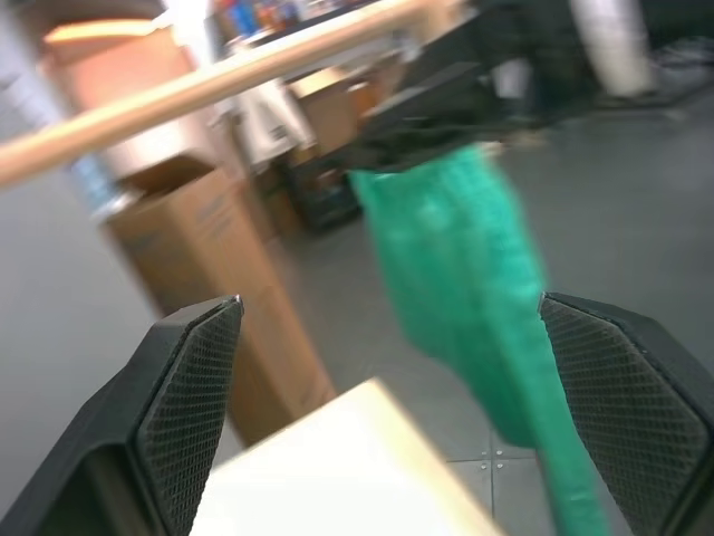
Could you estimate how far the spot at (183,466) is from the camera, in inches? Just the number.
2.8

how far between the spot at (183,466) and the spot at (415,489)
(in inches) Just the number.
11.2

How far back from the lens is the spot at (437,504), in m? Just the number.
0.299

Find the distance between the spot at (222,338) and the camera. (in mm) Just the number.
93

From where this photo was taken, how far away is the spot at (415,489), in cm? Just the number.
31.6

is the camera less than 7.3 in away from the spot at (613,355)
yes

